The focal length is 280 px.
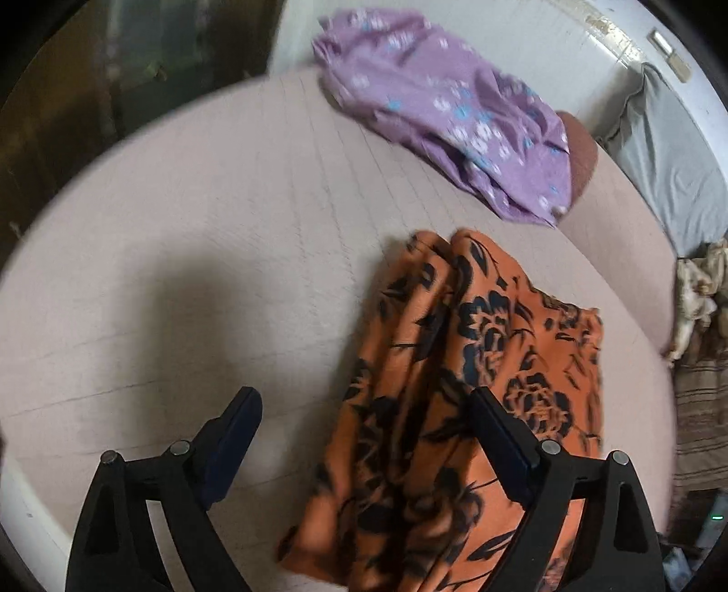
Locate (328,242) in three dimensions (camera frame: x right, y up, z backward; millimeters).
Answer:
(-26, 53, -205)

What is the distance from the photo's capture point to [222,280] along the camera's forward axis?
16.1cm

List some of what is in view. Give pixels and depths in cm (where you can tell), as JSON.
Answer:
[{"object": "purple flowered cloth", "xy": [451, 118], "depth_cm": 26.8}, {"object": "grey pillow", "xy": [664, 150]}, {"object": "cream patterned cloth", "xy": [696, 296]}, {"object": "quilted beige cushion", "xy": [219, 255], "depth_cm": 16.8}]

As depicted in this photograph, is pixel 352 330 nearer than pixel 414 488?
No

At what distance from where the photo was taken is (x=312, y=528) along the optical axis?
3.73 inches

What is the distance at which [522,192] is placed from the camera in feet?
1.078

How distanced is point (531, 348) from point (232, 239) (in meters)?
0.217

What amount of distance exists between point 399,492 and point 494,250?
0.151m

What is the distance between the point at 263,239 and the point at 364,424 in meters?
0.143

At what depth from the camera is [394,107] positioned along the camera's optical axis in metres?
0.267

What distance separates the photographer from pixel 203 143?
0.217 metres

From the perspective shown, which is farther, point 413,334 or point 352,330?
point 352,330

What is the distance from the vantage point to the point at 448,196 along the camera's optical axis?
29.9cm

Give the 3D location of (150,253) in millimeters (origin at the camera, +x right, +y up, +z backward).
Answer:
(-149, 41, -149)

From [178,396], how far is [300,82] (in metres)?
0.491

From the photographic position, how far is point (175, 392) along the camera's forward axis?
0.396ft

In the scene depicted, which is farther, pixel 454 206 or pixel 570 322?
pixel 454 206

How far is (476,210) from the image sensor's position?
0.308 metres
